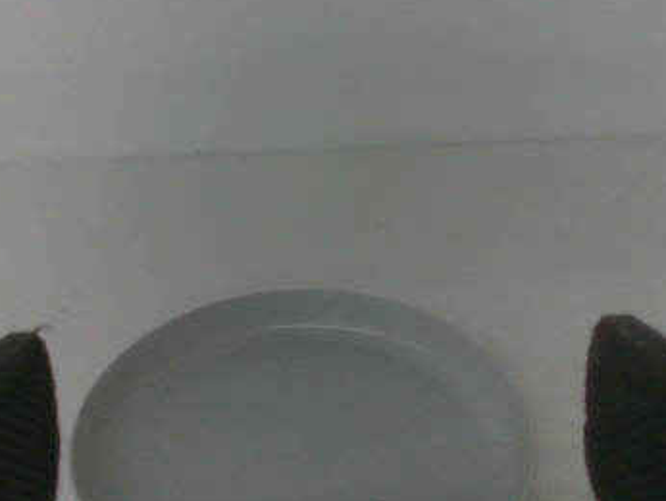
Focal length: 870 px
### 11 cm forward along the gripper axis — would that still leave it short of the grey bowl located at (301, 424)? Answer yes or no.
yes

